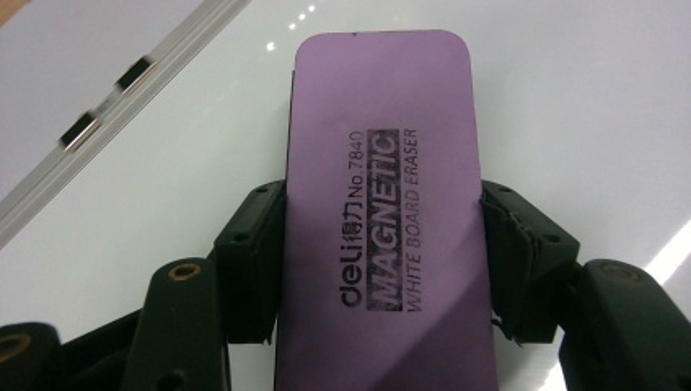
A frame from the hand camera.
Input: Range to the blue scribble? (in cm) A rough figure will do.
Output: Can't see any blue scribble
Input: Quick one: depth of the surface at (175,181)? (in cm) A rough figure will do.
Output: 14
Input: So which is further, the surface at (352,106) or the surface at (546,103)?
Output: surface at (546,103)
